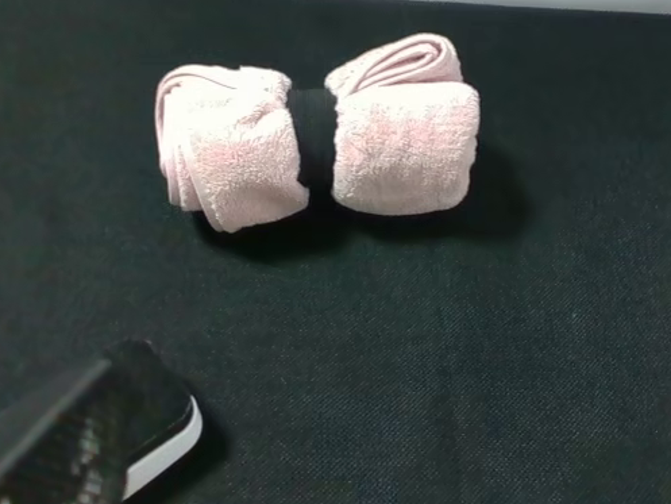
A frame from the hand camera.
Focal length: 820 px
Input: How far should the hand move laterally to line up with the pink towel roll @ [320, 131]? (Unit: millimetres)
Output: About 37 mm left.
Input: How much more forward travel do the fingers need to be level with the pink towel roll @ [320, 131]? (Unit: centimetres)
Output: That'd be 33.7 cm.
